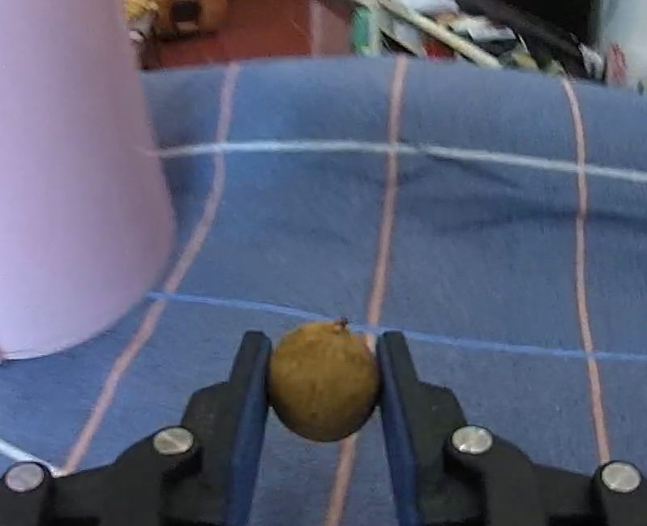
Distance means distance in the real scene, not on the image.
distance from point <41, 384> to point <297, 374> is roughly 124 millimetres
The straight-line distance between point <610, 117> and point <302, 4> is 3783 millimetres.
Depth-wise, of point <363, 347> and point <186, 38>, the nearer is point <363, 347>.
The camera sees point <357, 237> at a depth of 224 millimetres.
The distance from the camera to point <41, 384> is 170 millimetres.
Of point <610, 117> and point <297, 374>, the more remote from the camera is point <610, 117>.
